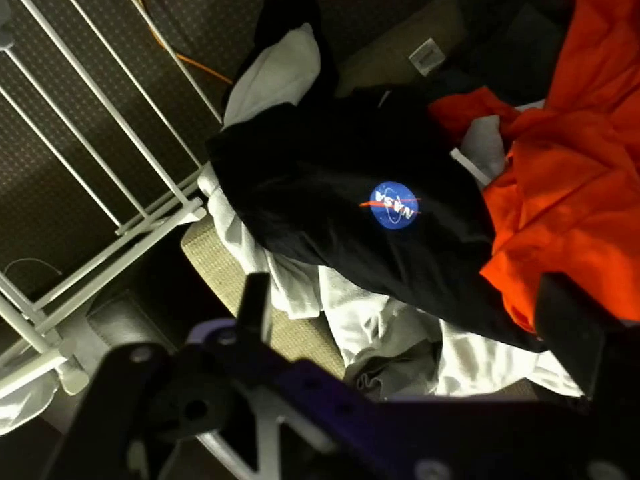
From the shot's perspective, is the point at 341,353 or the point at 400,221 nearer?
the point at 400,221

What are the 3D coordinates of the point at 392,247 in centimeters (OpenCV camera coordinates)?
(9.1, 0.9, 61.5)

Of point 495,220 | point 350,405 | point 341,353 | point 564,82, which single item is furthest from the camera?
point 341,353

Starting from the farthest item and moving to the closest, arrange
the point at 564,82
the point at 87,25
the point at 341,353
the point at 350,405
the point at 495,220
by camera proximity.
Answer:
1. the point at 87,25
2. the point at 341,353
3. the point at 564,82
4. the point at 495,220
5. the point at 350,405

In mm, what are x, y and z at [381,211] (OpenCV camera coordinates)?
(77, -36, 618)

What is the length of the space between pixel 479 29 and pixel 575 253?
15.66 inches

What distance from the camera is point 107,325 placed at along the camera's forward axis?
81.8 cm

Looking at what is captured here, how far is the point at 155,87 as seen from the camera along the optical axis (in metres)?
1.292

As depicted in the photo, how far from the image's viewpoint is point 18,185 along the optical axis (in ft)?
4.715

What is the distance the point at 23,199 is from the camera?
4.772 feet

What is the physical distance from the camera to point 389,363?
0.735 meters

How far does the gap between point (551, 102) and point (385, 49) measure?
310 mm

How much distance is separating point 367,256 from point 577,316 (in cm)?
48.9

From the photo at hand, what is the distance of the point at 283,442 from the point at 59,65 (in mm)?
1459

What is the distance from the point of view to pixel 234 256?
73.7 cm

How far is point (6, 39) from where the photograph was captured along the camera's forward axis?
0.731m

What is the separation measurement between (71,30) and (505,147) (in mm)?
1155

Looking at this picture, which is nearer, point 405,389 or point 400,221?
point 400,221

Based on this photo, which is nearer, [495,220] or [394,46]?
[495,220]

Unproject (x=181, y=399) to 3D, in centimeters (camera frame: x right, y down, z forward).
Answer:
(-3.2, 3.6, 11.1)

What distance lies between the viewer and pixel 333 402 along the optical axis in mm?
87

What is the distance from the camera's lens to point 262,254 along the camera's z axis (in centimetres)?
66.9

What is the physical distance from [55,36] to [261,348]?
0.653 meters
